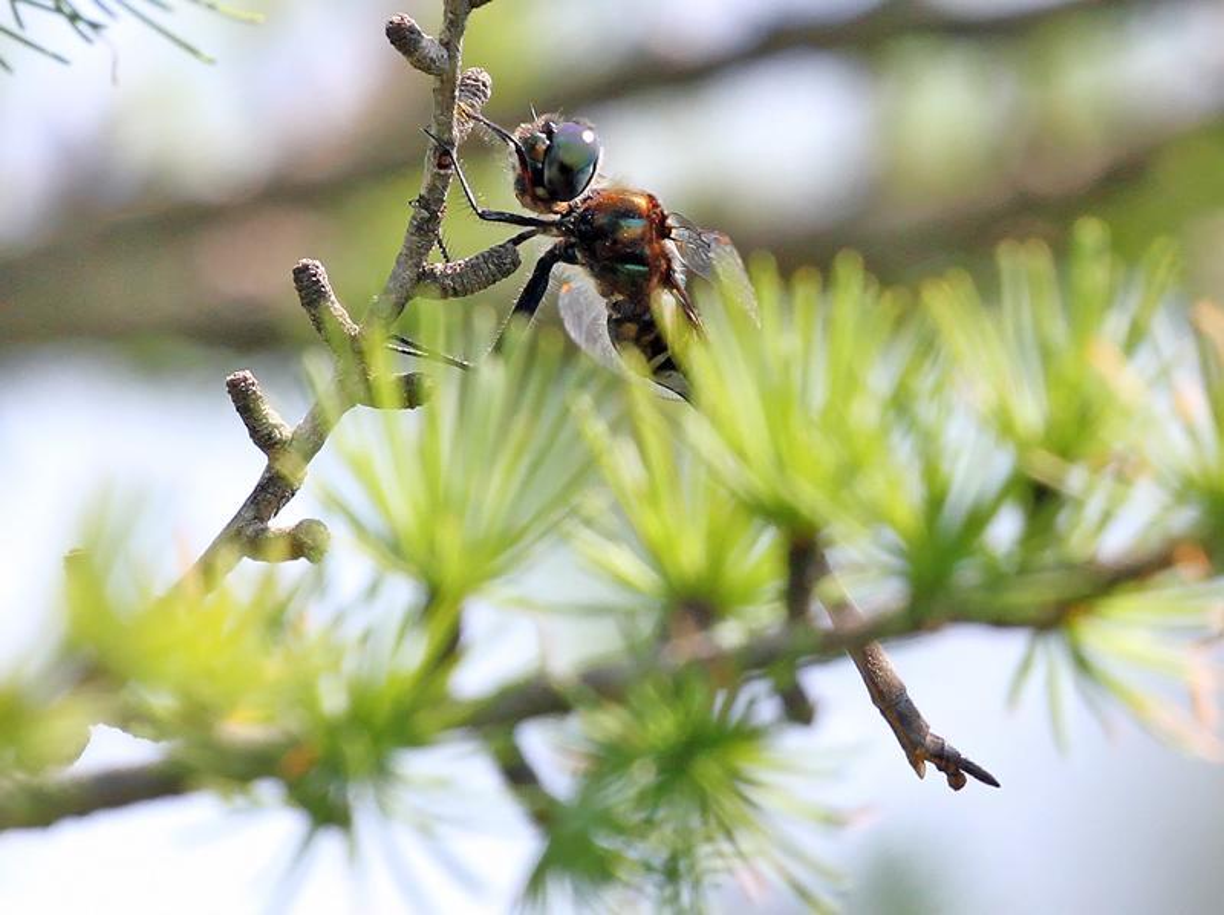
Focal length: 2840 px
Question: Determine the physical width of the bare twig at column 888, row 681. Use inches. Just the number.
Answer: 0.1

